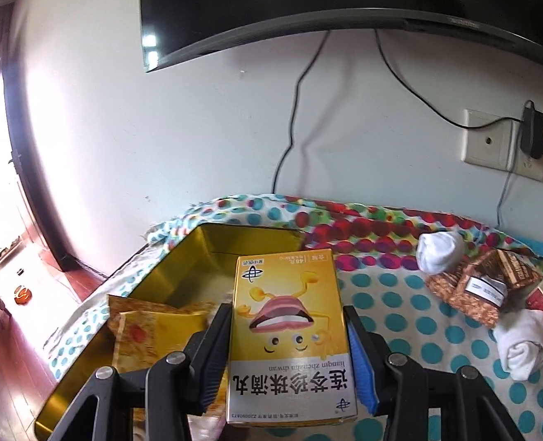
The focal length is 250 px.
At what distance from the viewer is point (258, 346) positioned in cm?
9.4

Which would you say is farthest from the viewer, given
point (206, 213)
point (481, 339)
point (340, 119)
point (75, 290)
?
point (75, 290)

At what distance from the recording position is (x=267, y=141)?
44.6 centimetres

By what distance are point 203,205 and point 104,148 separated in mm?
502

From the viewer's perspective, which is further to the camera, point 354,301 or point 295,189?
point 295,189

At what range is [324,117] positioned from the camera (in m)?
0.38

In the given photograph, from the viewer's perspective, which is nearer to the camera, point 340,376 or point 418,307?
point 340,376

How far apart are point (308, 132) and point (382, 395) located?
0.41 m

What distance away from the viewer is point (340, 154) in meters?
0.40

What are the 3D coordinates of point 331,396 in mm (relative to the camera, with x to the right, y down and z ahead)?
(21, 64, 74)

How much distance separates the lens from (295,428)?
5.78 inches

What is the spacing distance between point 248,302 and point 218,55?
1.506 ft

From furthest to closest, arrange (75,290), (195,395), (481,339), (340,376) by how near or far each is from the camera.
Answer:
(75,290)
(481,339)
(340,376)
(195,395)

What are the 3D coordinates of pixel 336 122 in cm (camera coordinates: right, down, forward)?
(10.2, -16.0, 37.7)

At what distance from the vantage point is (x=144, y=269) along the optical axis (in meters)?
0.61

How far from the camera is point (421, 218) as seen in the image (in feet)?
1.11

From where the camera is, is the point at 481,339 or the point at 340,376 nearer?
the point at 340,376

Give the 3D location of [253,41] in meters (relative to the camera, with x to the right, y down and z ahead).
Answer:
(-0.032, -0.282, 0.324)

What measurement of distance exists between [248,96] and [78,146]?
790 millimetres

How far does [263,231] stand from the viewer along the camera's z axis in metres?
0.32

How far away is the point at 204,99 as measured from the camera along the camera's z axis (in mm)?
454

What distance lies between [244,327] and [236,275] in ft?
0.10

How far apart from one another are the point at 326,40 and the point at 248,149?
24.7cm
